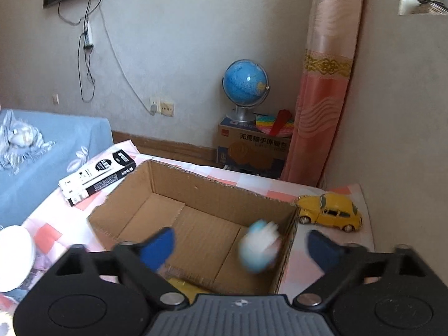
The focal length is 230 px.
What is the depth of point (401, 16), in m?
0.28
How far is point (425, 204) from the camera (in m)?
0.21
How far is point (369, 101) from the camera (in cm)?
46.7
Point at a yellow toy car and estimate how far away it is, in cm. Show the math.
Pixel: (331, 209)
Edges: (325, 226), (332, 192)
Apparent span = √((332 − 325)² + (226 − 192)²) = 35 px
Actual span ≈ 5.4 cm
Depth = focal length × actual span / apparent span = 230 × 5.4 / 35 = 35.5 cm
